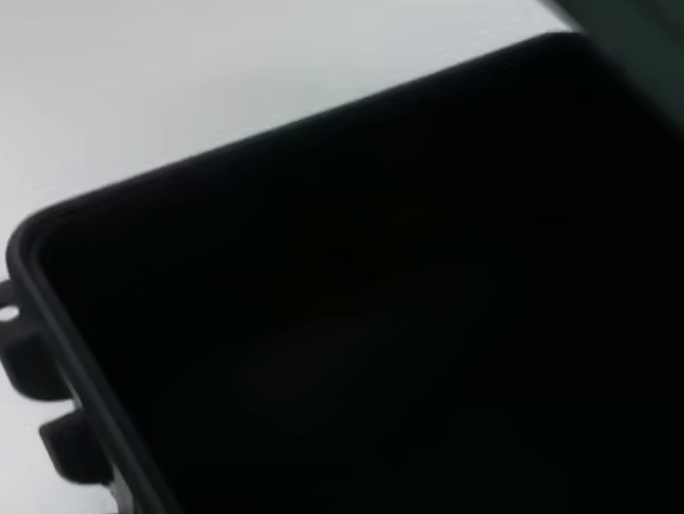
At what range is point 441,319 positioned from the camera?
1.260ft

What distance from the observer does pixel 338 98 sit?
46.9cm

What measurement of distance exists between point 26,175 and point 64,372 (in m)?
0.204

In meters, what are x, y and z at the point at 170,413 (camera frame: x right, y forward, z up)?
(-0.058, 0.357, -0.053)

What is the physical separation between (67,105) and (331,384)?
0.179 m

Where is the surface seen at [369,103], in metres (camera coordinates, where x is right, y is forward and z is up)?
(0.008, 0.317, 0.046)

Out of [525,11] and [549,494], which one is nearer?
[549,494]

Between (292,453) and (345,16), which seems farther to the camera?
(345,16)

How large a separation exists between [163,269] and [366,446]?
92 mm

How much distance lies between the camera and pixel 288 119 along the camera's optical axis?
1.505 ft

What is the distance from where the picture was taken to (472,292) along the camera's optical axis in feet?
1.283

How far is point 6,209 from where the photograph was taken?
16.27 inches

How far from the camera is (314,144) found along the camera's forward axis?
318 mm

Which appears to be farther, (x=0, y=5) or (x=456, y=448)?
(x=0, y=5)

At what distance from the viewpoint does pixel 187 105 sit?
1.505 feet

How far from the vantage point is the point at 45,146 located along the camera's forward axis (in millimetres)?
437

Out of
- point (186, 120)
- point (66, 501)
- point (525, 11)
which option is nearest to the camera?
point (66, 501)

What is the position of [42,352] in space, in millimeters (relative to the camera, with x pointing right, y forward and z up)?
(-72, 254, -23)

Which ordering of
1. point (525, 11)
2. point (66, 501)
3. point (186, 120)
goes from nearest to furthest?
point (66, 501) < point (186, 120) < point (525, 11)

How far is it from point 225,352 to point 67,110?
0.149m

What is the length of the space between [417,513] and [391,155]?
0.115 metres

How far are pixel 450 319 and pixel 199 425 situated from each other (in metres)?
0.097

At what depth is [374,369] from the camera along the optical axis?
0.371 metres
